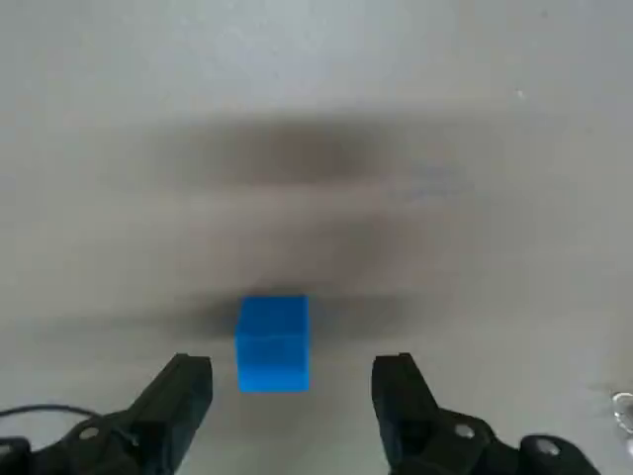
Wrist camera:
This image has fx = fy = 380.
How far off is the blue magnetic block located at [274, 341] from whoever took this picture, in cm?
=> 18 centimetres.
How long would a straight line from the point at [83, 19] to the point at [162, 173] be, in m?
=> 0.07 metres.
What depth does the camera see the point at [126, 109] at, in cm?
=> 17 centimetres.
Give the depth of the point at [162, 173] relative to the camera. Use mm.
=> 180 millimetres.
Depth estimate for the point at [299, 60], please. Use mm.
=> 164 millimetres.
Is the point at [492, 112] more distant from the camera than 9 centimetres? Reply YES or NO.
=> YES.
